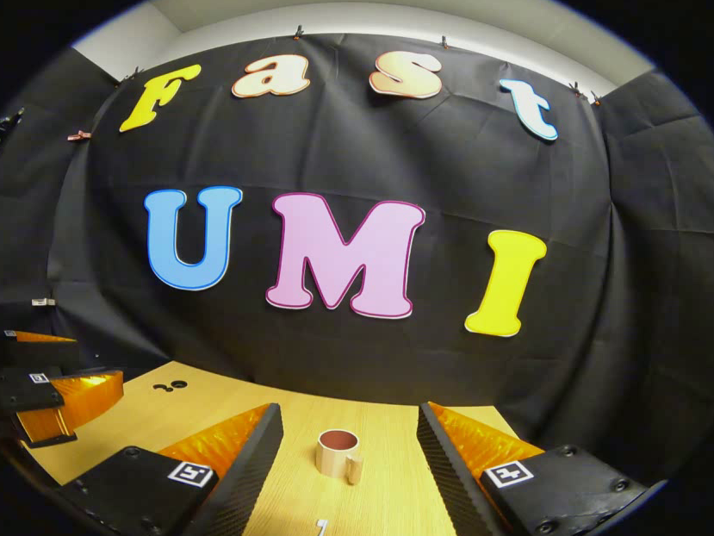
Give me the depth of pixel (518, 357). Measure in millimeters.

646

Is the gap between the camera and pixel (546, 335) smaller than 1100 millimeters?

yes

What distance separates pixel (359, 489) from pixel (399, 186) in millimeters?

730

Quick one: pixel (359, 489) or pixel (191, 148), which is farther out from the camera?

pixel (191, 148)

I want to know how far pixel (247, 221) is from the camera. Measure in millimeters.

603

